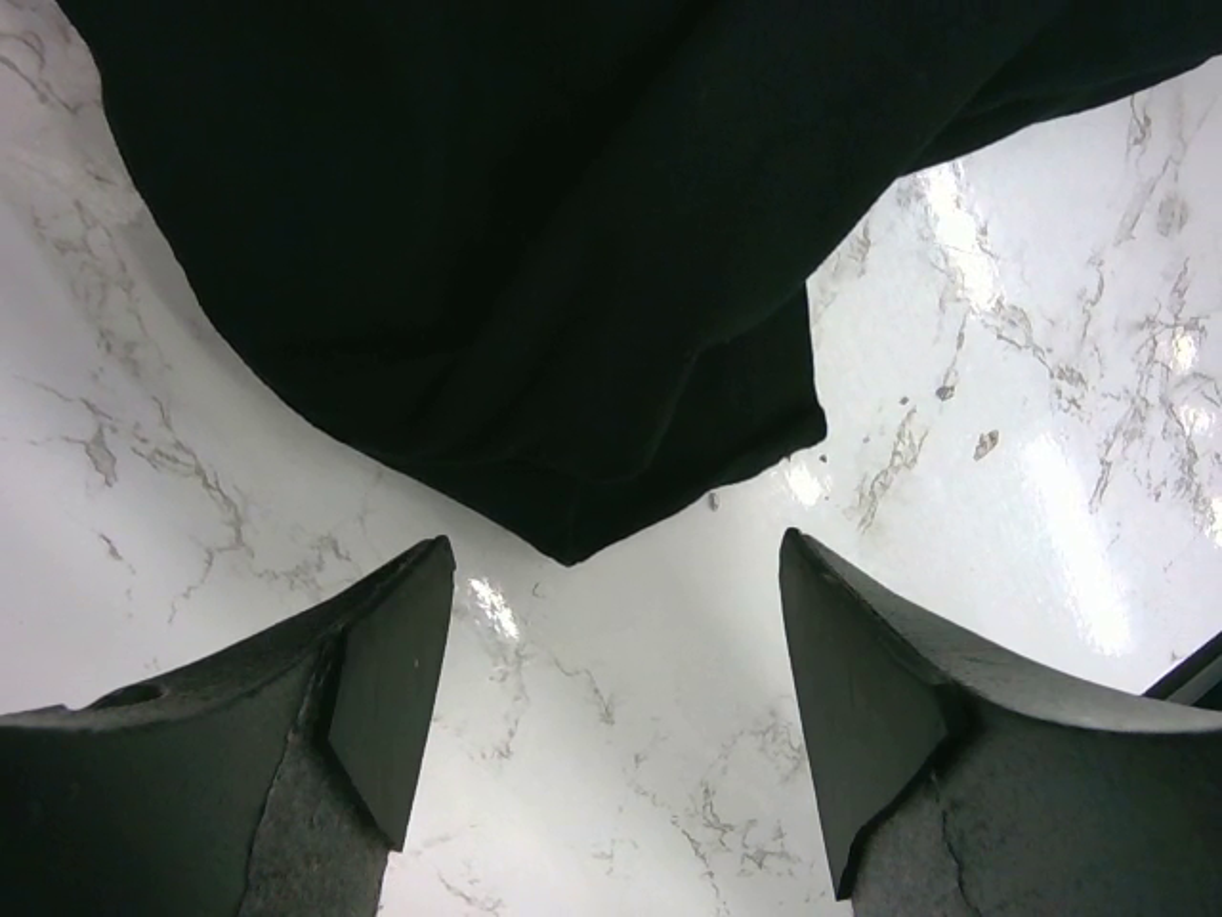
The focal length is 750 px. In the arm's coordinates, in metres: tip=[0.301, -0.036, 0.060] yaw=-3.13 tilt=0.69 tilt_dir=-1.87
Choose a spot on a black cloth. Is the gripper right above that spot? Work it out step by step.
Black cloth: pixel (510, 239)
Going straight down, the gripper lands at: (577, 502)
Offset right in the picture ≈ -0.014 m
Offset up in the picture ≈ 0.063 m
Picture right, in the arm's axes = (cos(yaw), sin(yaw)) = (cos(-3.13), sin(-3.13)) = (-1.000, -0.012)
Picture up, in the arm's axes = (-sin(yaw), cos(yaw)) = (0.012, -1.000)
Move = offset right · picture right + offset up · picture up = -0.014 · (-1.000, -0.012) + 0.063 · (0.012, -1.000) = (0.015, -0.063) m
Target = tip + move = (0.301, -0.036) + (0.015, -0.063) = (0.316, -0.099) m
Length of the move = √(0.015² + (-0.063)²) = 0.065 m
Lined up (within 0.02 m)? 0.065 ≥ 0.02, so no
